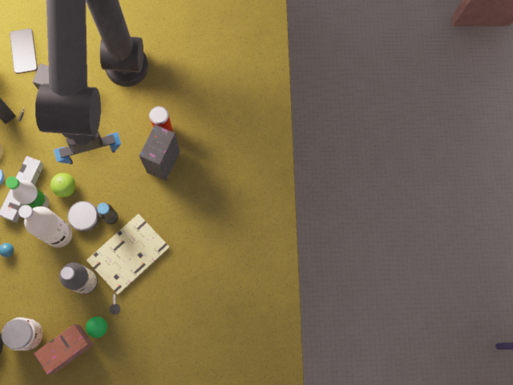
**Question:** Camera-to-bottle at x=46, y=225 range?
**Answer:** Its depth is about 5.2 ft.

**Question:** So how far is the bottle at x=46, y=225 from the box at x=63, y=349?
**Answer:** 1.1 ft or so.

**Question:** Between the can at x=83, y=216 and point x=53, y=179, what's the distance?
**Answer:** It's about 0.5 ft.

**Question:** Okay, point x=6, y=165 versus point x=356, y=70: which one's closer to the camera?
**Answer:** Point x=6, y=165 is the nearer one.

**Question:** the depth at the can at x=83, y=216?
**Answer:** About 5.8 ft from the camera.

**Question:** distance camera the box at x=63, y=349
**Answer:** I'd say 5.4 ft.

